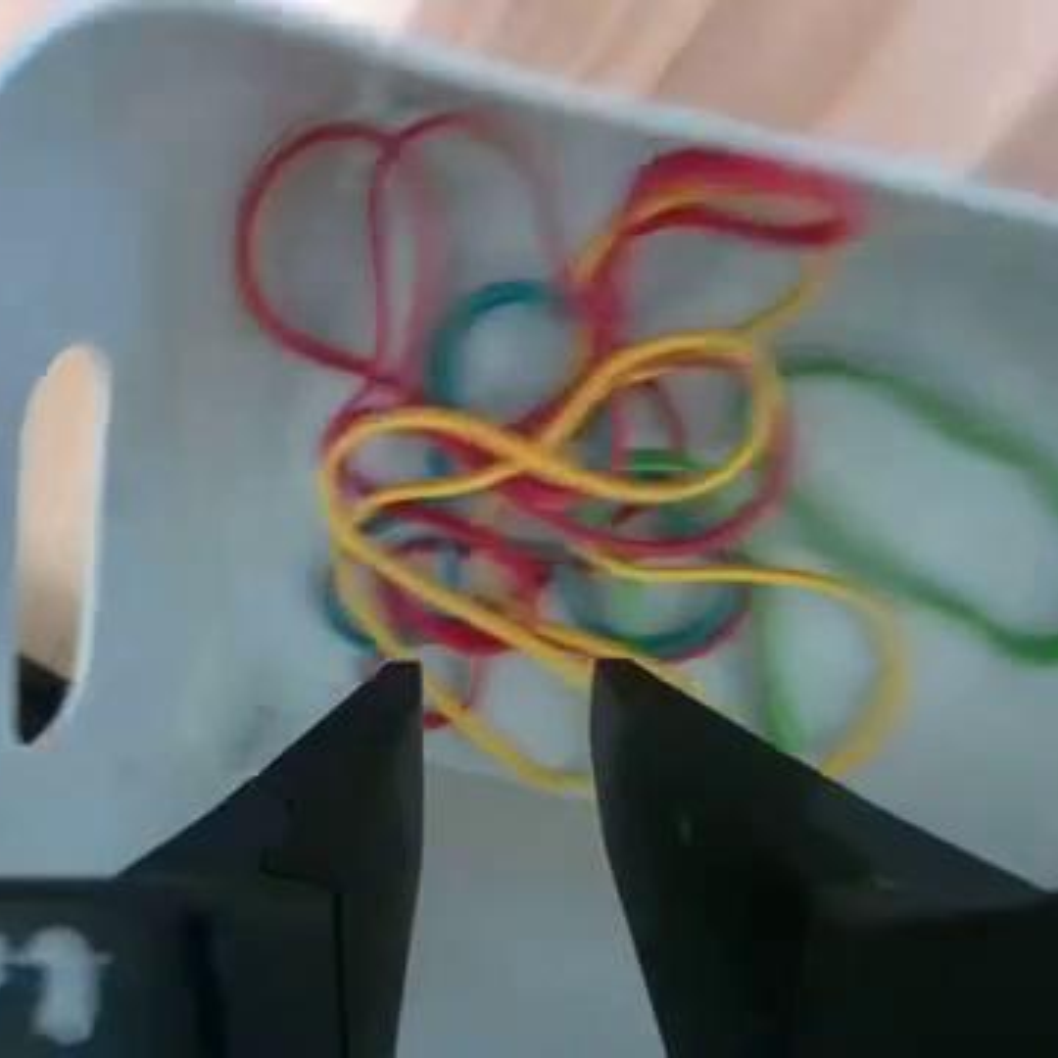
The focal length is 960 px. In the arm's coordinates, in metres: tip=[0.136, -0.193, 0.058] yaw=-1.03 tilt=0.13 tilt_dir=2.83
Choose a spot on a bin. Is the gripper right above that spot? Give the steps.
Bin: at (72, 295)
Where the gripper would land: (525, 505)
Offset right in the image ≈ -0.052 m
Offset up in the image ≈ 0.044 m
Image right, in the arm's axes = (cos(yaw), sin(yaw)) = (cos(-1.03), sin(-1.03)) = (0.515, -0.857)
Image up, in the arm's axes = (-sin(yaw), cos(yaw)) = (0.857, 0.515)
Move = offset right × image right + offset up × image up = -0.052 × (0.515, -0.857) + 0.044 × (0.857, 0.515) = (0.011, 0.067) m
Target = tip + move = (0.136, -0.193) + (0.011, 0.067) = (0.147, -0.126) m
Distance to move = √(0.011² + 0.067²) = 0.068 m
Lined up (within 0.02 m)? 0.068 ≥ 0.02, so no
